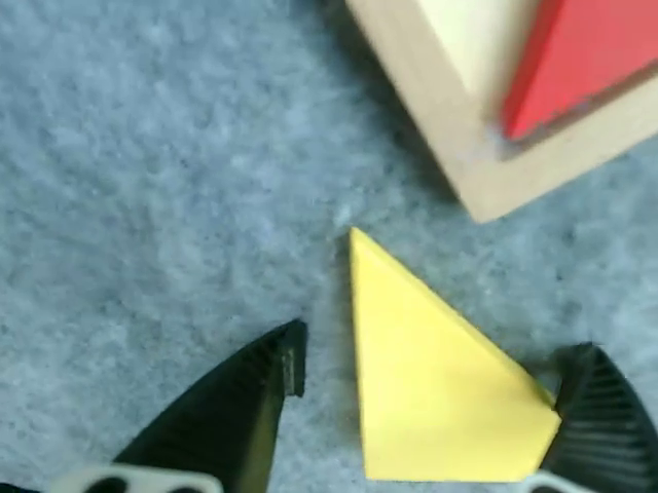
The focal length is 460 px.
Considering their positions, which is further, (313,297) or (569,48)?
(313,297)

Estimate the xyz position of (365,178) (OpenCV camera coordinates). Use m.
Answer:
(0.005, -0.014, 0.094)

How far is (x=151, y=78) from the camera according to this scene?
0.290ft

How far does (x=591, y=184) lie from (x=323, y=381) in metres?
0.08

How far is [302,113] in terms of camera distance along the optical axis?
8.8cm

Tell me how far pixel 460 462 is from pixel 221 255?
8.3cm

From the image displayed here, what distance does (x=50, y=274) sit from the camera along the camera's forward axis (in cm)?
11.3

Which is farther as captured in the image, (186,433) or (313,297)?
(313,297)

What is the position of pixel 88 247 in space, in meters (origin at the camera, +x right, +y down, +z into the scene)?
(-0.058, 0.000, 0.108)

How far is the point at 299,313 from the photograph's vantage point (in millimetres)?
112

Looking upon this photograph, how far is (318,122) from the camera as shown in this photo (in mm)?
89

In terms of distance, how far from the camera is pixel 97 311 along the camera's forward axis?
0.384 ft

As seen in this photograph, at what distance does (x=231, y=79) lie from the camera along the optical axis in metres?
0.09

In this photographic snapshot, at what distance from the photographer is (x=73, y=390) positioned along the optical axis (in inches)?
5.17

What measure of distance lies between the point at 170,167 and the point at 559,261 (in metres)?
0.09

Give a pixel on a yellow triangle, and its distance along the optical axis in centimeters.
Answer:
(411, 354), 11.0 centimeters

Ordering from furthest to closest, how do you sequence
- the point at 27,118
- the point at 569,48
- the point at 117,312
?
the point at 117,312 > the point at 27,118 > the point at 569,48

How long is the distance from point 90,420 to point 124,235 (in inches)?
2.61
